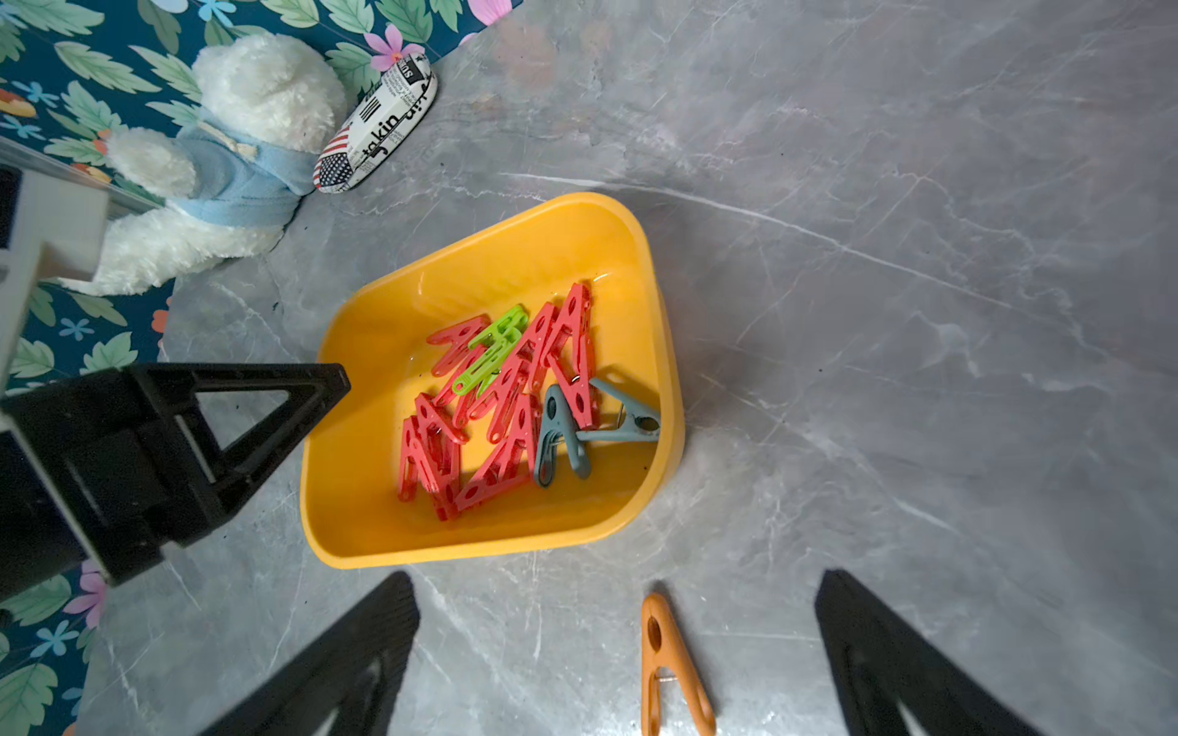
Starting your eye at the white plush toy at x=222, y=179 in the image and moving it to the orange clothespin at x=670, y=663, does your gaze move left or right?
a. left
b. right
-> b.
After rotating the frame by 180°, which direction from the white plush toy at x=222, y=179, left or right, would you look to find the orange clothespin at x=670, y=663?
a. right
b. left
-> b.
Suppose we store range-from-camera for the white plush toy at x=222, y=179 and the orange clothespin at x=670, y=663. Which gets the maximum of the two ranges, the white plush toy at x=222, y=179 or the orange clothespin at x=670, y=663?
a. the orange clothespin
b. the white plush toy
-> b.
